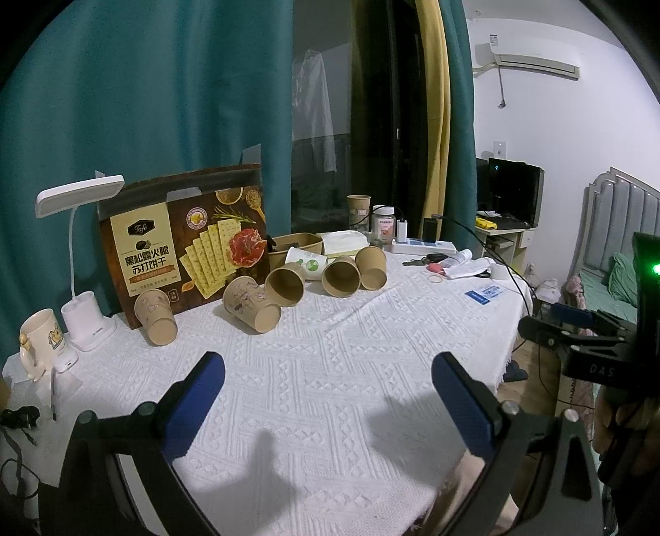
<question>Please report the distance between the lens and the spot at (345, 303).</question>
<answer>Approx. 0.478 m</answer>
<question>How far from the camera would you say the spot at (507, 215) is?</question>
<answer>Approx. 1.448 m</answer>
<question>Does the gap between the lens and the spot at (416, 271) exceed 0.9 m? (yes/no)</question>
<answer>No</answer>
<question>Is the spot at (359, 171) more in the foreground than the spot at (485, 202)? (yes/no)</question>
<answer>Yes</answer>
